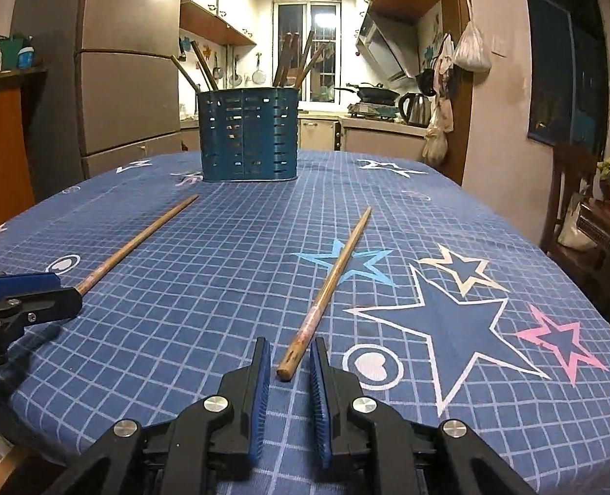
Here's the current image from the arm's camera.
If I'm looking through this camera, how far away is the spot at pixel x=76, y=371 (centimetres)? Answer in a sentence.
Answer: The camera sees the spot at pixel x=76, y=371 at a depth of 10.4 cm.
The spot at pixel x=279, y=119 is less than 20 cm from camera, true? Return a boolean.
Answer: false
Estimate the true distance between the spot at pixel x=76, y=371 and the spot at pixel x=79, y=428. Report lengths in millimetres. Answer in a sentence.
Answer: The estimated distance from the spot at pixel x=79, y=428 to the spot at pixel x=76, y=371 is 36 mm.
